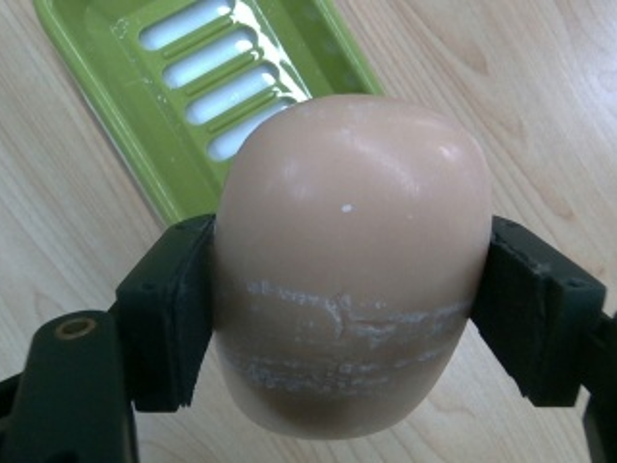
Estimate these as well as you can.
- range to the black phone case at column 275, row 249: black phone case not visible
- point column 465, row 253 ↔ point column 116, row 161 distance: 0.151 m
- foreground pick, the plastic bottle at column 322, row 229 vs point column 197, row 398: plastic bottle not visible
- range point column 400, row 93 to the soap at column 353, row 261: 0.143 m
